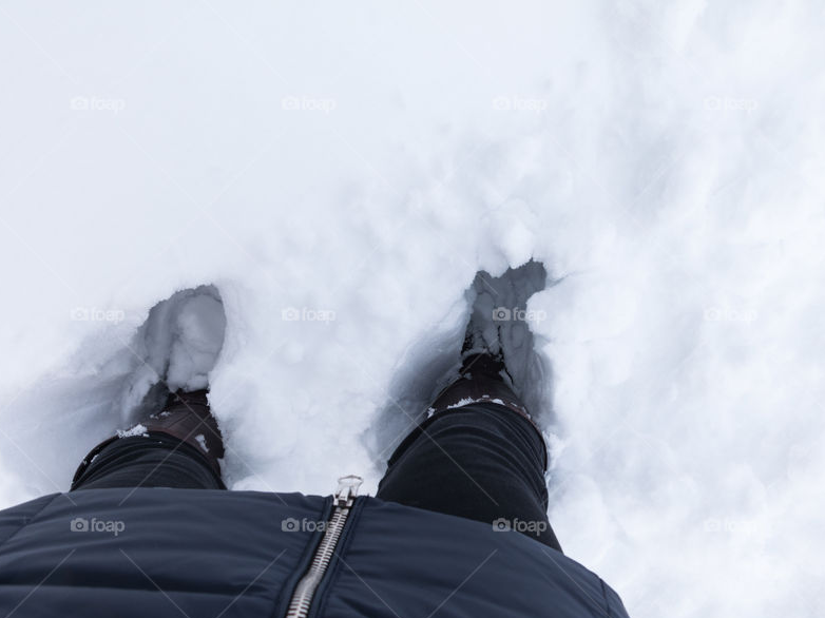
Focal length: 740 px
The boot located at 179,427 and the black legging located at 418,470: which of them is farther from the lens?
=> I think the boot.
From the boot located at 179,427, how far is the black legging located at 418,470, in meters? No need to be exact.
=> It comes to 0.31 m.
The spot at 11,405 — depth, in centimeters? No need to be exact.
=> That's 73 cm.
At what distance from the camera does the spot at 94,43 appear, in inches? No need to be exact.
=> Somewhere near 29 in.
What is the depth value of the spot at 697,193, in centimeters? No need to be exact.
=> Maybe 78 cm.
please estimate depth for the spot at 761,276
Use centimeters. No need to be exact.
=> The camera is 79 cm from the spot at 761,276.
